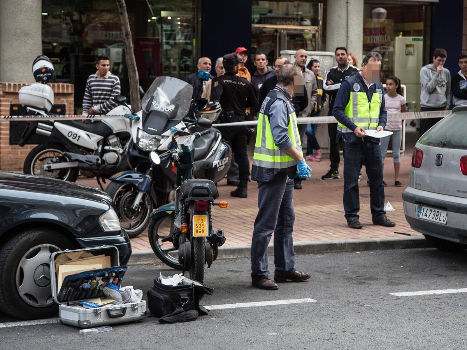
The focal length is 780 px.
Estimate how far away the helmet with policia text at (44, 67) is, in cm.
1028.1
